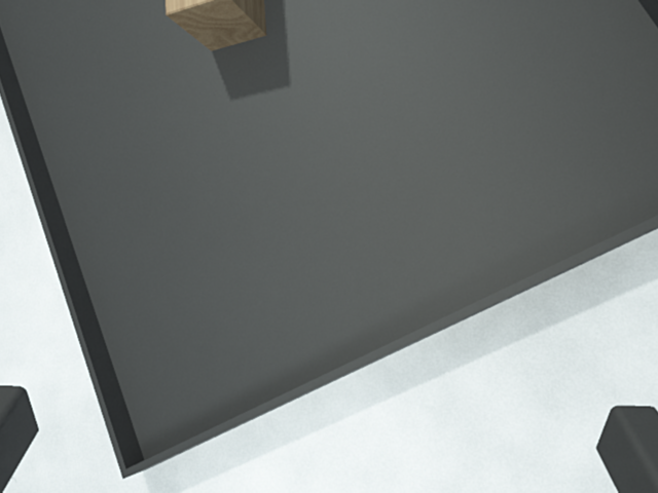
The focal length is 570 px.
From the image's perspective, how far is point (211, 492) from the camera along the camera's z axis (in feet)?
0.751

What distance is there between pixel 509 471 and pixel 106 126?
0.729 ft

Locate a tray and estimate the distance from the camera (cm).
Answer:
[338,180], 22.1 cm

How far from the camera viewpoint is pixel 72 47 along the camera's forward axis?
10.89 inches

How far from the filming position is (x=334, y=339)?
21.5 cm

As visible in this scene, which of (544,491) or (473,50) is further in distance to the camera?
(473,50)

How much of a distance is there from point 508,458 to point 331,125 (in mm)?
137

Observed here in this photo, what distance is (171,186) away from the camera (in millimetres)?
248

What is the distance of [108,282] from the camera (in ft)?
0.833

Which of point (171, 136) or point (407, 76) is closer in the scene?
point (407, 76)

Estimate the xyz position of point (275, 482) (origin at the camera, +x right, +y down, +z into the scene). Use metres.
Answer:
(-0.021, 0.091, 0.220)

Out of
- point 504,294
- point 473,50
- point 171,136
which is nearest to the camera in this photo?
point 504,294

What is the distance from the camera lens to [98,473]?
0.248 m

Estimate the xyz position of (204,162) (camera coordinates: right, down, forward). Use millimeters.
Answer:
(-54, -36, 243)

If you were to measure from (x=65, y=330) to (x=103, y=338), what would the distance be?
2.6cm

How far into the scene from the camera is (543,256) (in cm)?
19.3

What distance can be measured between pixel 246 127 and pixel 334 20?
5.6cm

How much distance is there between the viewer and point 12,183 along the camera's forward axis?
285 mm
